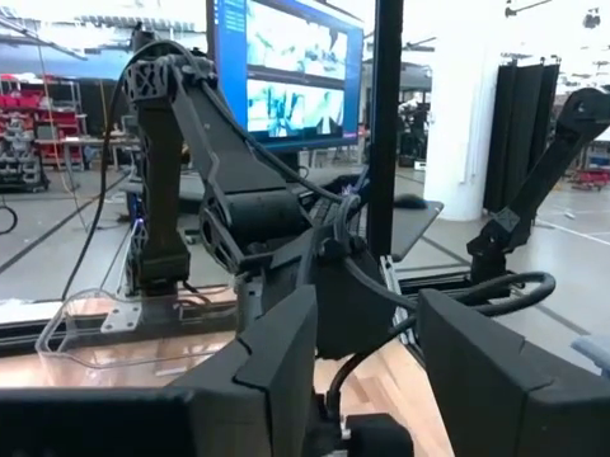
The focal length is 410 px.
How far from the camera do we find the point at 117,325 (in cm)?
59.1

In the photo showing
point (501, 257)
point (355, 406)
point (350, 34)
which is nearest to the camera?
point (355, 406)

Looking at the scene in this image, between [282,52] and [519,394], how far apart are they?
3.160 feet

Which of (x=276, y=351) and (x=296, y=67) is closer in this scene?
(x=276, y=351)

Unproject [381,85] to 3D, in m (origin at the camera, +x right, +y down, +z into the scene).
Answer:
(0.112, -0.206, 0.589)

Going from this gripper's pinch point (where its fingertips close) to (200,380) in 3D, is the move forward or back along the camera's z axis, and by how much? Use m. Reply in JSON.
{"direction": "back", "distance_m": 0.046}

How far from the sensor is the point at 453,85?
3353 mm

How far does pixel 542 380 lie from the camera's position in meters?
0.058

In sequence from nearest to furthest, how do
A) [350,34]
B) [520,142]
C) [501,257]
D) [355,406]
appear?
[355,406], [501,257], [350,34], [520,142]

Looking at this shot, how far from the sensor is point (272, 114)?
945 millimetres

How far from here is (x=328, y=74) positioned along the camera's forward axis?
1.069 m

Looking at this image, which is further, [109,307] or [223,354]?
[109,307]

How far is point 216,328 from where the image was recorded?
2.051 ft

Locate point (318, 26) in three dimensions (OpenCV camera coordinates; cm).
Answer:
(3.3, -49.1, 99.7)

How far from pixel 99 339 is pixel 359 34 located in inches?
38.45

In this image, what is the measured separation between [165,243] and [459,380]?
1.772ft

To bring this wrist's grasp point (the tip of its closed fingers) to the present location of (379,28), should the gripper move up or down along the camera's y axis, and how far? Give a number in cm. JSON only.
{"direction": "up", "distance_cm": 29.8}

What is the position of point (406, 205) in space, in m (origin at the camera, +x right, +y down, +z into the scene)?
(0.288, -0.067, 1.156)

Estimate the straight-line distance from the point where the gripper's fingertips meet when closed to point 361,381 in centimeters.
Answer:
48.6

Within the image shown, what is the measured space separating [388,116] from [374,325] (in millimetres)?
419

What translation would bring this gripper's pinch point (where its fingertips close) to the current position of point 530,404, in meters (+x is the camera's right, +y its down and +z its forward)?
(0.015, 0.005, -0.054)

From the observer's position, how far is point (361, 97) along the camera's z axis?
3.964ft

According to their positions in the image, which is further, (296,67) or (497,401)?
(296,67)

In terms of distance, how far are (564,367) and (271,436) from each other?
0.047 metres

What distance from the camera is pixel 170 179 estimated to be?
0.516 metres

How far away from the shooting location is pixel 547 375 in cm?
5.9
